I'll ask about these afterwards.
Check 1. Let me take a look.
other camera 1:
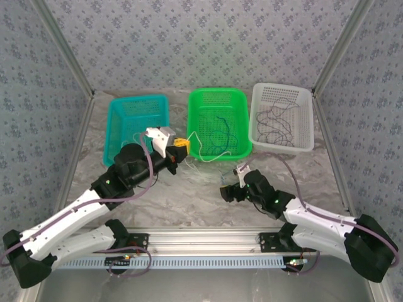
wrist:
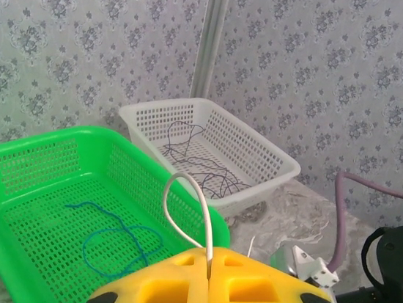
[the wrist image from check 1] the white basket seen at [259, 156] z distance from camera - 0.653 metres.
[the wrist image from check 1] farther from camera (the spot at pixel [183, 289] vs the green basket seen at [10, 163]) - The green basket seen at [10, 163].
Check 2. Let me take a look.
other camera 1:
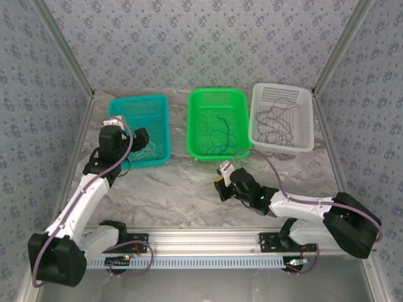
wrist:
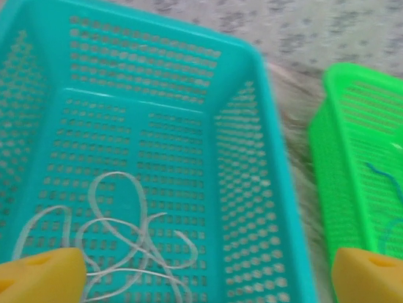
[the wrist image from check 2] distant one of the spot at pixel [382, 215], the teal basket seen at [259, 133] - The spot at pixel [382, 215].
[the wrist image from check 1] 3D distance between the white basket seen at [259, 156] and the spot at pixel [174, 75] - 0.369 metres.
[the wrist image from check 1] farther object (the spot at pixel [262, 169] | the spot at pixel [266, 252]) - The spot at pixel [262, 169].
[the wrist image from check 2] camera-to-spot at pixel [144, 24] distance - 0.308 metres.
